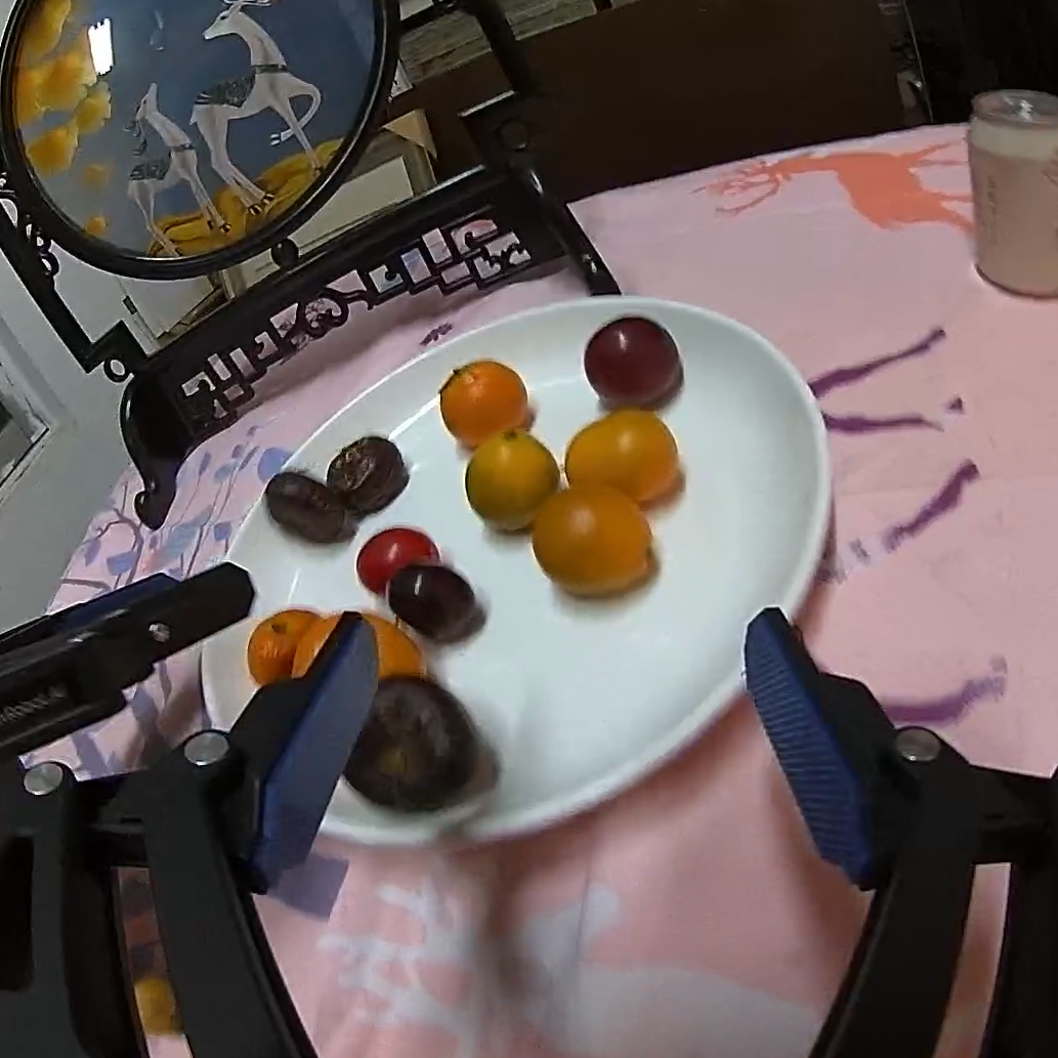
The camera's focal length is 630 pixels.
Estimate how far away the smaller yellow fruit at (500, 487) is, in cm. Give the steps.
Real span ≈ 3.6 cm
Endpoints: (479, 515), (539, 441)
Span in the image = √((539 − 479)² + (515 − 441)²) = 95 px
Depth = focal length × real span ÷ span in the image = 630 × 3.6 ÷ 95 = 23.9 cm
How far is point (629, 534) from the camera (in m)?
0.20
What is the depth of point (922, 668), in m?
0.15
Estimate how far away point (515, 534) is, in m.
0.25
